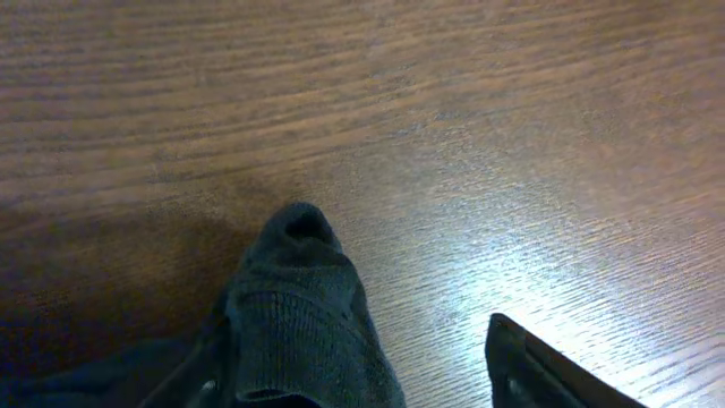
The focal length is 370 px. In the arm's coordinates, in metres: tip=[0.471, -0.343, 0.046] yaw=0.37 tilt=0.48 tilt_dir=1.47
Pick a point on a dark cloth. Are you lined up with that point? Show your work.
Dark cloth: at (286, 351)
Where the gripper would land: (358, 332)
Gap right in the picture: about -0.019 m
Gap up in the picture: about 0.000 m
Picture right, in the arm's axes = (cos(yaw), sin(yaw)) = (cos(0.37), sin(0.37)) = (0.932, 0.362)
Picture up, in the arm's axes = (-sin(yaw), cos(yaw)) = (-0.362, 0.932)
Move = gap right * picture right + gap up * picture up = -0.019 * (0.932, 0.362) + 0.000 * (-0.362, 0.932) = (-0.018, -0.007) m
New position = tip + move = (0.471, -0.343) + (-0.018, -0.007) = (0.453, -0.350) m
Length of the move = sqrt((-0.018)^2 + (-0.007)^2) = 0.019 m
Lined up (within 0.02 m)? 0.019 < 0.02, so yes
